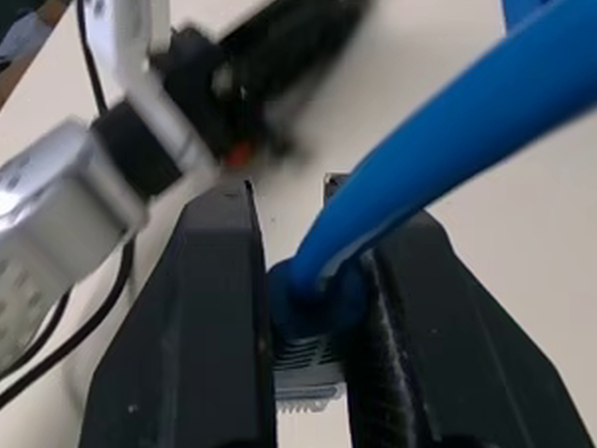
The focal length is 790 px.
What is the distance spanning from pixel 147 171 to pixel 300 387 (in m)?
0.244

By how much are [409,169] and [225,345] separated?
0.070 feet

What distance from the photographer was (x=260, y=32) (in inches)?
13.31

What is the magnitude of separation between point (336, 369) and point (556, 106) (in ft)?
0.148

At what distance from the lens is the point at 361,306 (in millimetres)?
77

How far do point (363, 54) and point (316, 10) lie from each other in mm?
29

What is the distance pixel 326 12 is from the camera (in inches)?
13.70

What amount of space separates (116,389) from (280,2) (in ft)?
0.998

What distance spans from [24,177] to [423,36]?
17.4 cm

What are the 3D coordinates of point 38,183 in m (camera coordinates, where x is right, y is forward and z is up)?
(-0.103, 0.302, 0.016)

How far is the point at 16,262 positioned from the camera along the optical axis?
299mm

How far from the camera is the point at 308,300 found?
7.6 centimetres

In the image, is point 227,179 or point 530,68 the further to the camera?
point 227,179

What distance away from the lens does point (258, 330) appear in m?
0.068

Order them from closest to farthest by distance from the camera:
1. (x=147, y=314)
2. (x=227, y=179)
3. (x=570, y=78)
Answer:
1. (x=570, y=78)
2. (x=147, y=314)
3. (x=227, y=179)

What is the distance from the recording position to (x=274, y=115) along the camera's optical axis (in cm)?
36.9

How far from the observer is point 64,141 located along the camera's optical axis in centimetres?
31.2

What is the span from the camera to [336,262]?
0.224 feet

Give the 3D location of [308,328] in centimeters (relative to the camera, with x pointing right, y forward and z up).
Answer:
(0.1, 7.8, -1.0)

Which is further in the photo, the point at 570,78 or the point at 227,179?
the point at 227,179

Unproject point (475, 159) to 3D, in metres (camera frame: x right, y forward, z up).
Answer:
(0.012, 0.055, 0.005)

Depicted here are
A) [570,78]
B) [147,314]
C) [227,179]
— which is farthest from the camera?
[227,179]

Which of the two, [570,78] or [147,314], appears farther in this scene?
[147,314]
